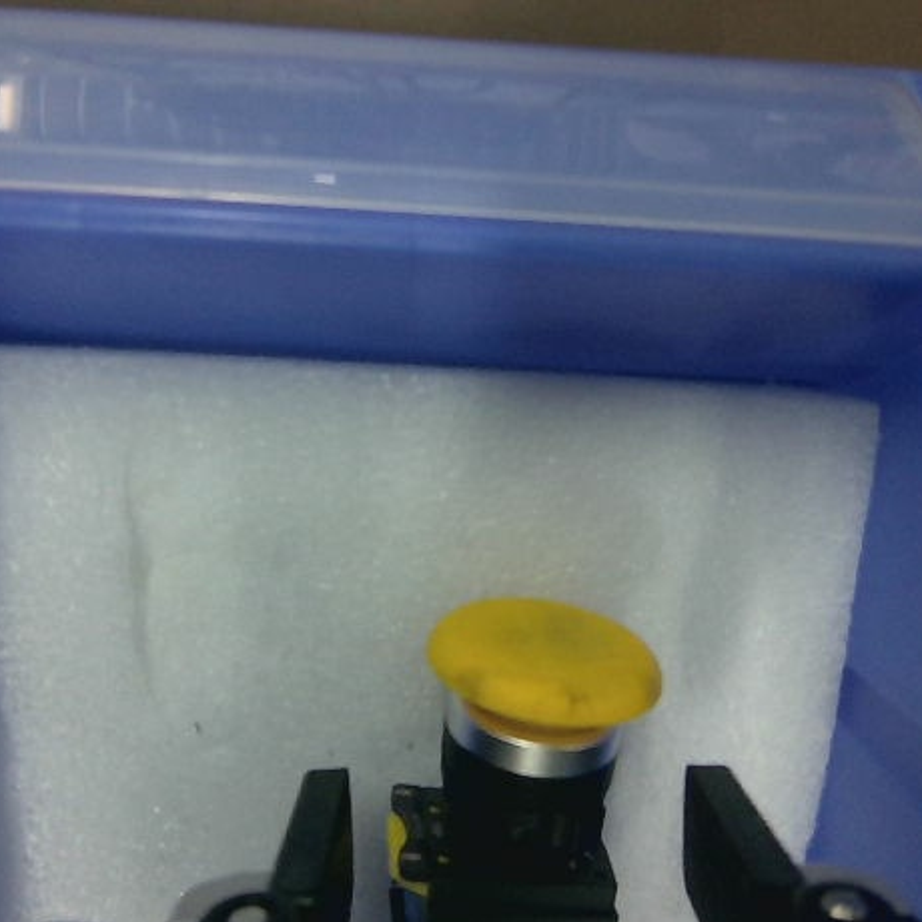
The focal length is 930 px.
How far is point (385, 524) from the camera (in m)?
0.169
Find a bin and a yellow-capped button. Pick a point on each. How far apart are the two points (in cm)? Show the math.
Bin: at (848, 231), depth ≈ 12.6 cm
Yellow-capped button: at (542, 662), depth ≈ 14.6 cm
Offset across the image ≈ 7.4 cm
Depth offset = 14.6 − 12.6 = 2.0 cm
Straight-line distance = √(offset across the image² + depth offset²) = √(7.4² + 2.0²) = 7.7 cm
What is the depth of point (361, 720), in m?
0.177
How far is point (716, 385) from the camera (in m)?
0.168
